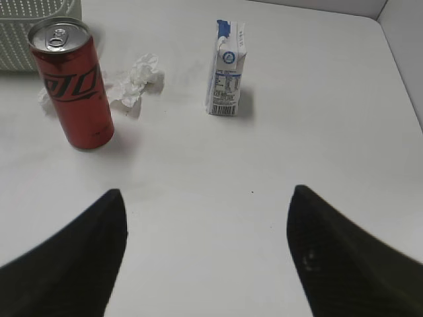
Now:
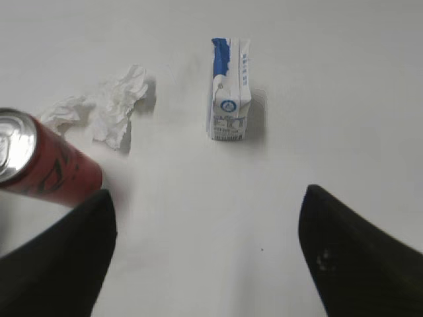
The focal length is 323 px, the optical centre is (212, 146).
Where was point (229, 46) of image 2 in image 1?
[229, 25]
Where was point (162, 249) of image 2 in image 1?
[163, 186]
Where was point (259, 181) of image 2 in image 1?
[249, 144]
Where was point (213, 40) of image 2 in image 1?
[217, 21]
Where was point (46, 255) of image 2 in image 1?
on the gripper
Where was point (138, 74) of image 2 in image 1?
[152, 61]
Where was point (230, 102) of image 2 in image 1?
[231, 54]
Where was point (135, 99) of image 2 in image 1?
[150, 75]
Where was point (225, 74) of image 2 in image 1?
[226, 37]
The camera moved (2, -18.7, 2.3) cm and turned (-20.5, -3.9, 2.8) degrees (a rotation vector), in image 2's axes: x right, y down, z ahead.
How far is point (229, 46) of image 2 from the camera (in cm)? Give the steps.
Same point in image 1: (229, 25)
Lens distortion: small
Without the rotation = (229, 25) rotated by (20.5, 3.9, -2.8) degrees = (248, -138)
Parallax in y = -138 - 46 = -184 px
Pixels from centre = -138 - 146 = -284 px
Depth = (focal length * move down - pixels from centre * move ahead) / parallax = (323 * (-18.7) - (-284) * 2.3) / (-184) = (-6040.1 - (-653.2)) / (-184) = -5386.9 / (-184) = 29.3 cm
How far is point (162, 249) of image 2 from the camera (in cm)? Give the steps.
Same point in image 1: (163, 186)
Lens distortion: small
Without the rotation = (163, 186) rotated by (20.5, 3.9, -2.8) degrees = (184, 71)
Parallax in y = 71 - 249 = -178 px
Pixels from centre = 71 - 146 = -75 px
Depth = (focal length * move down - pixels from centre * move ahead) / parallax = (323 * (-18.7) - (-75) * 2.3) / (-178) = (-6040.1 - (-172.5)) / (-178) = -5867.6 / (-178) = 33.0 cm
